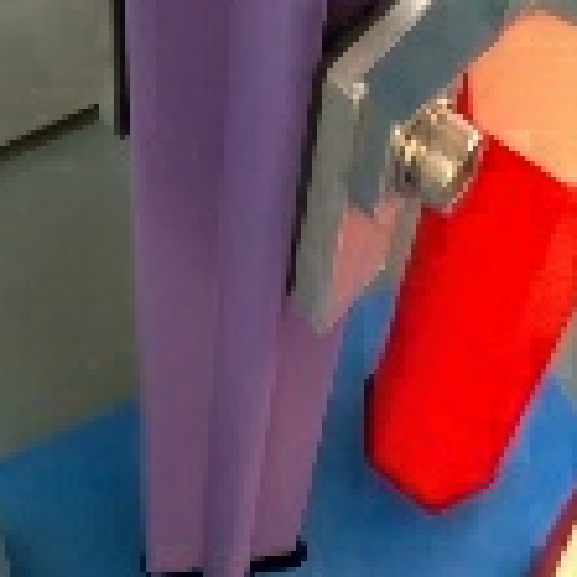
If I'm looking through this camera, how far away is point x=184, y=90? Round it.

14 cm

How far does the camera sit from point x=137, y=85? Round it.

14 cm

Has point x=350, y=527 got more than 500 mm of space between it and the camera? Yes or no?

No

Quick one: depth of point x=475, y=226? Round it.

18 cm

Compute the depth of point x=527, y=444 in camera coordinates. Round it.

26 cm

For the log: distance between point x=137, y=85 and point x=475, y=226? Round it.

8 cm

